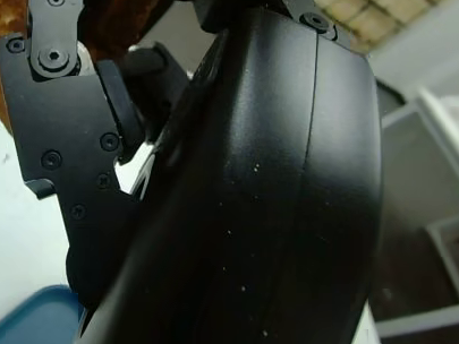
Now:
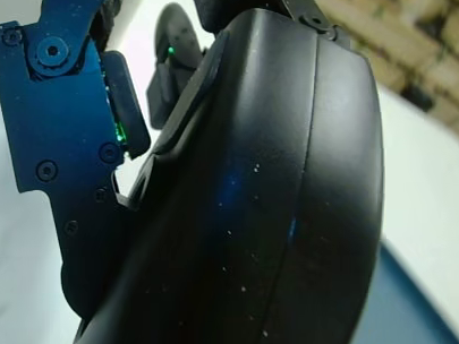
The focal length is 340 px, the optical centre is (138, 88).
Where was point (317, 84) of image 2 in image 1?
on the gripper
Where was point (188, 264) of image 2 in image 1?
on the gripper
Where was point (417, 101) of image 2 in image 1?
hidden
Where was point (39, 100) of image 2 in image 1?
moved
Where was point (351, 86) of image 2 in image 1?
on the gripper
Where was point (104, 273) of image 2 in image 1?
on the gripper
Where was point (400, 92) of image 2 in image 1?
hidden
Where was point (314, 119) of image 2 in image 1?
on the gripper
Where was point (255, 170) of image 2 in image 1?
on the gripper
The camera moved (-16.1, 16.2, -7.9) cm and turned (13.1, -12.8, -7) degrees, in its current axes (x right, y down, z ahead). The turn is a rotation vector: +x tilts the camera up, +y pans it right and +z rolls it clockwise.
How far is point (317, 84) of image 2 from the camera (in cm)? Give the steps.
Same point in image 1: it moves with the camera, so can't triangulate
Depth by eye ≈ 6.9 cm
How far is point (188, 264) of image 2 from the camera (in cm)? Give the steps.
Same point in image 1: it moves with the camera, so can't triangulate
Depth by eye ≈ 5.3 cm
